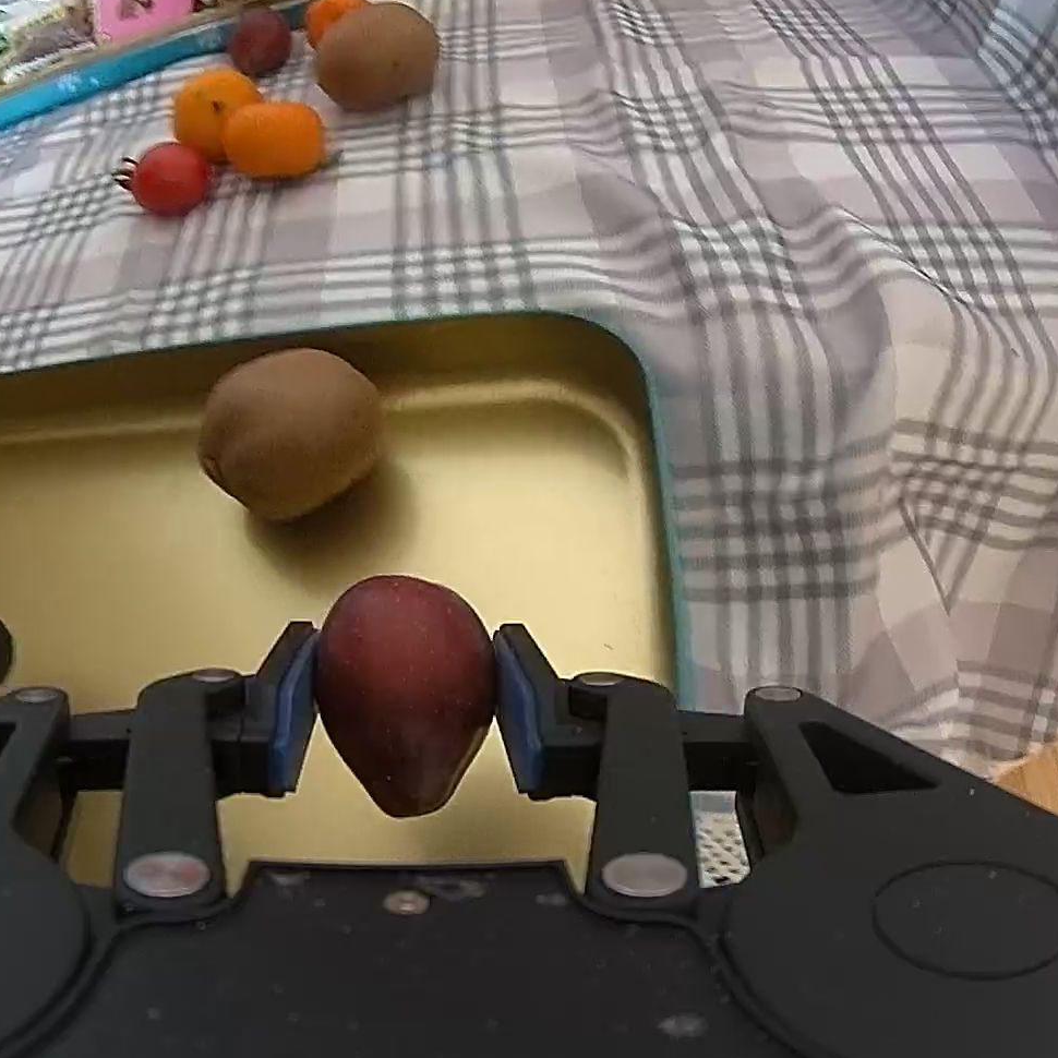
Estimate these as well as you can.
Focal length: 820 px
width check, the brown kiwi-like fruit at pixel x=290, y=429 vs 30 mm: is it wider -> Yes
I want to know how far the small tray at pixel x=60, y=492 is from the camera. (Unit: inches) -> 11.5 in
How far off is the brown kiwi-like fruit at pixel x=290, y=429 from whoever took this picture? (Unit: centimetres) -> 24.0 cm
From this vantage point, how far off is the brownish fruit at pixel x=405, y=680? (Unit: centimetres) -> 11.8 cm
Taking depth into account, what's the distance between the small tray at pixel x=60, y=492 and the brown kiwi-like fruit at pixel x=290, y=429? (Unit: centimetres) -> 11.3 cm
